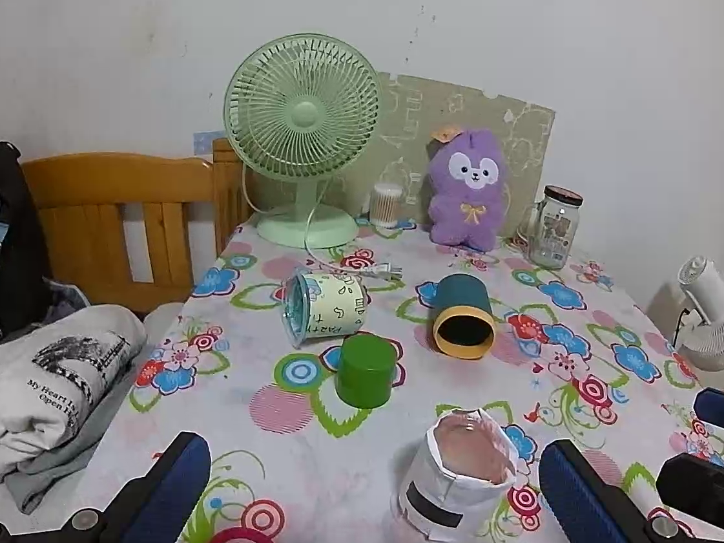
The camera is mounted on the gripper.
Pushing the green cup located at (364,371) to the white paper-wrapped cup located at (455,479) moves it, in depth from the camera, closer
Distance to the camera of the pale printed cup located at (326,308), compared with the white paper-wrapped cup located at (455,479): farther.
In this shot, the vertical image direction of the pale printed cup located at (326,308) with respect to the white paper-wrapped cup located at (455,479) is up.
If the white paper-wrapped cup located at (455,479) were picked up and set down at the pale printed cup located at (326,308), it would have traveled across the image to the left.
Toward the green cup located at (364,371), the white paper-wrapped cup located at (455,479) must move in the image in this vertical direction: up.
